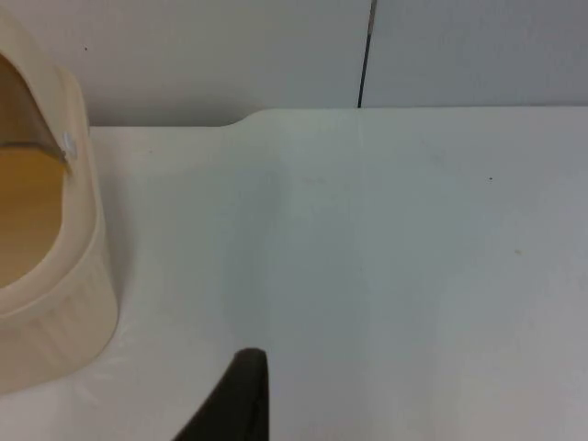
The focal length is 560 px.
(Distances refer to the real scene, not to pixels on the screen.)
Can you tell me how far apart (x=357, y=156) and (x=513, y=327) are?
236 millimetres

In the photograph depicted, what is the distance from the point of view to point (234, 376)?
100 mm

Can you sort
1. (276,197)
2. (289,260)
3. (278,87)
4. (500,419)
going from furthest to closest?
(278,87), (276,197), (289,260), (500,419)

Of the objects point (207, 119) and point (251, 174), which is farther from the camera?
point (207, 119)

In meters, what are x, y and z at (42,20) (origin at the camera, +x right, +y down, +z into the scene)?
(-0.245, -0.212, 0.553)

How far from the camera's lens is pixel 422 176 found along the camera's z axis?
58.8 centimetres

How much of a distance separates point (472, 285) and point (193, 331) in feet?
0.826

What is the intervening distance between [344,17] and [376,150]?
13.9 cm

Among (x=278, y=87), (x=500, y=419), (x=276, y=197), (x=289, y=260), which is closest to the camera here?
(x=500, y=419)

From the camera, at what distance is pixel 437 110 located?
2.135 feet

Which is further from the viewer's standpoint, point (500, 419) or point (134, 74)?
point (134, 74)

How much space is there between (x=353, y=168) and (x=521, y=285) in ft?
0.664

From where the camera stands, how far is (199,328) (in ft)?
1.570

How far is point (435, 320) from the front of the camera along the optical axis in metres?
0.486

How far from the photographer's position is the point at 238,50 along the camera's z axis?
587 millimetres

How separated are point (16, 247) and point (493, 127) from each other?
0.510 meters

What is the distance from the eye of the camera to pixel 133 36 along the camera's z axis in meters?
0.569

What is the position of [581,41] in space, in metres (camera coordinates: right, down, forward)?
(0.303, -0.205, 0.593)

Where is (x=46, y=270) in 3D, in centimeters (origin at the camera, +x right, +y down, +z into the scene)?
(-15.3, 2.1, 35.0)

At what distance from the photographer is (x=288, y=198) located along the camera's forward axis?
568 mm

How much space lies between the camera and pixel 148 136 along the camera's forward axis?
0.620 metres

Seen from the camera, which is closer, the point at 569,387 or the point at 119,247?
the point at 569,387

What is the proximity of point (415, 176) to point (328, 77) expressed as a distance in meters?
0.146
